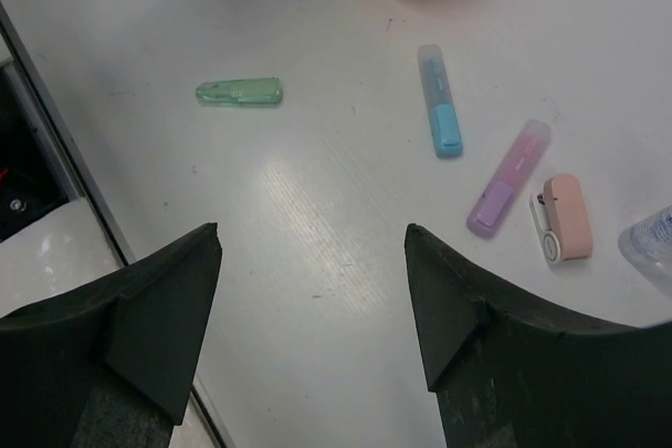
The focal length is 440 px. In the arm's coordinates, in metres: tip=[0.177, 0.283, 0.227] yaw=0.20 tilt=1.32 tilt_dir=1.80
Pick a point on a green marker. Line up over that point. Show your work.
Green marker: pixel (239, 92)
Spot straight below the gripper: (348, 321)
Offset right in the picture ≈ -0.104 m
Offset up in the picture ≈ 0.214 m
Picture right, in the arm's axes = (cos(yaw), sin(yaw)) = (cos(0.20), sin(0.20)) = (0.980, 0.199)
Picture up, in the arm's axes = (-sin(yaw), cos(yaw)) = (-0.199, 0.980)
Move = offset right · picture right + offset up · picture up = -0.104 · (0.980, 0.199) + 0.214 · (-0.199, 0.980) = (-0.145, 0.189) m
Goal = tip + move = (0.177, 0.283) + (-0.145, 0.189) = (0.032, 0.472) m
Distance to move = √((-0.145)² + 0.189²) = 0.238 m
Lined up to begin with (within 0.02 m)? 0.238 ≥ 0.02, so no
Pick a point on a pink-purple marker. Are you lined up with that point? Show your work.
Pink-purple marker: pixel (507, 193)
Spot straight below the gripper: (348, 321)
Offset right in the picture ≈ 0.133 m
Offset up in the picture ≈ 0.098 m
Picture right, in the arm's axes = (cos(yaw), sin(yaw)) = (cos(0.20), sin(0.20)) = (0.980, 0.199)
Picture up, in the arm's axes = (-sin(yaw), cos(yaw)) = (-0.199, 0.980)
Move = offset right · picture right + offset up · picture up = 0.133 · (0.980, 0.199) + 0.098 · (-0.199, 0.980) = (0.111, 0.123) m
Goal = tip + move = (0.177, 0.283) + (0.111, 0.123) = (0.288, 0.406) m
Distance to move = √(0.111² + 0.123²) = 0.166 m
Lined up (within 0.02 m)? 0.166 ≥ 0.02, so no
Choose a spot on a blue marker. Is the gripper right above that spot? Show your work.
Blue marker: pixel (441, 116)
Spot straight below the gripper: (348, 321)
Offset right in the picture ≈ 0.087 m
Offset up in the picture ≈ 0.172 m
Picture right, in the arm's axes = (cos(yaw), sin(yaw)) = (cos(0.20), sin(0.20)) = (0.980, 0.199)
Picture up, in the arm's axes = (-sin(yaw), cos(yaw)) = (-0.199, 0.980)
Move = offset right · picture right + offset up · picture up = 0.087 · (0.980, 0.199) + 0.172 · (-0.199, 0.980) = (0.051, 0.186) m
Goal = tip + move = (0.177, 0.283) + (0.051, 0.186) = (0.228, 0.469) m
Distance to move = √(0.051² + 0.186²) = 0.193 m
Lined up (within 0.02 m)? 0.193 ≥ 0.02, so no
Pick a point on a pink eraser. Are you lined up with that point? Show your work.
Pink eraser: pixel (565, 217)
Spot straight below the gripper: (348, 321)
Offset right in the picture ≈ 0.165 m
Offset up in the picture ≈ 0.068 m
Picture right, in the arm's axes = (cos(yaw), sin(yaw)) = (cos(0.20), sin(0.20)) = (0.980, 0.199)
Picture up, in the arm's axes = (-sin(yaw), cos(yaw)) = (-0.199, 0.980)
Move = offset right · picture right + offset up · picture up = 0.165 · (0.980, 0.199) + 0.068 · (-0.199, 0.980) = (0.148, 0.099) m
Goal = tip + move = (0.177, 0.283) + (0.148, 0.099) = (0.325, 0.382) m
Distance to move = √(0.148² + 0.099²) = 0.178 m
Lined up (within 0.02 m)? 0.178 ≥ 0.02, so no
